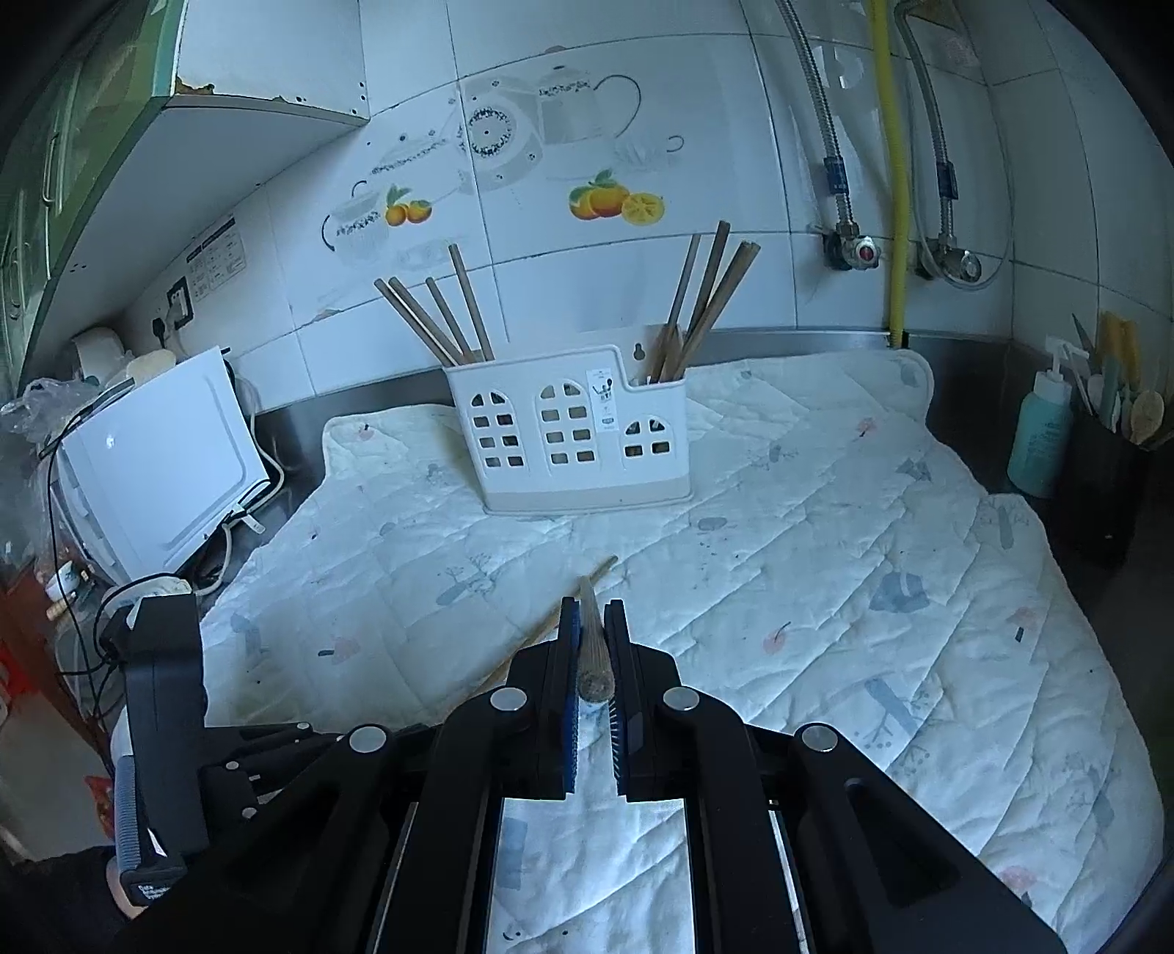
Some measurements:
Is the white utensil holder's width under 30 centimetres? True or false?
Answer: true
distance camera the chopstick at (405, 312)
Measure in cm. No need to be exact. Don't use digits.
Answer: thirty-one centimetres
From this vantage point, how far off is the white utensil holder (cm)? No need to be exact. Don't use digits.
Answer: thirty-six centimetres
